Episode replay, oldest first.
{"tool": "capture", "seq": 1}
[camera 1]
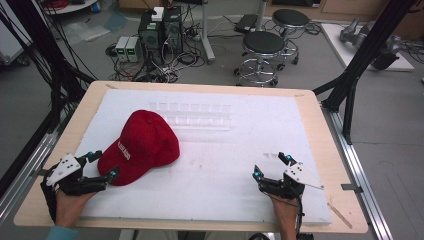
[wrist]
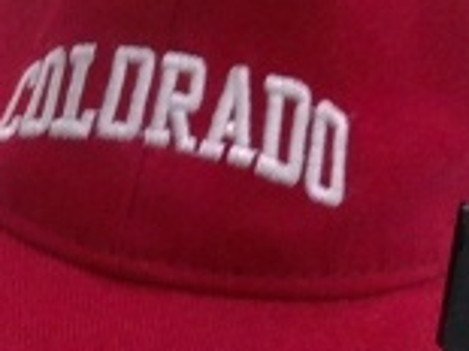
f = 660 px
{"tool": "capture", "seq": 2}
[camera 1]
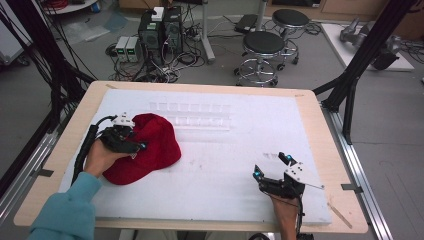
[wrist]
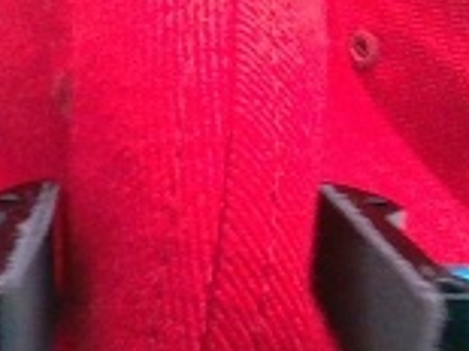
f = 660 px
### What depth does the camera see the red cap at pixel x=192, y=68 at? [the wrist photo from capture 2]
97 millimeters

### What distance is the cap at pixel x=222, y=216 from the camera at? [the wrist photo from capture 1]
125 millimeters

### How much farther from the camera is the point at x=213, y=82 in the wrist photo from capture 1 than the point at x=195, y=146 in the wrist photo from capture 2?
34 millimeters

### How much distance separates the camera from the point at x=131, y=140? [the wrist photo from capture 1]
137 millimeters

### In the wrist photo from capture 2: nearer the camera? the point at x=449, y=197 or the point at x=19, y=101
The point at x=19, y=101

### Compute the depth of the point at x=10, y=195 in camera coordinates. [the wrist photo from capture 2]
119 millimeters

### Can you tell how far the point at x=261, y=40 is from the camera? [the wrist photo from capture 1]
132 millimeters

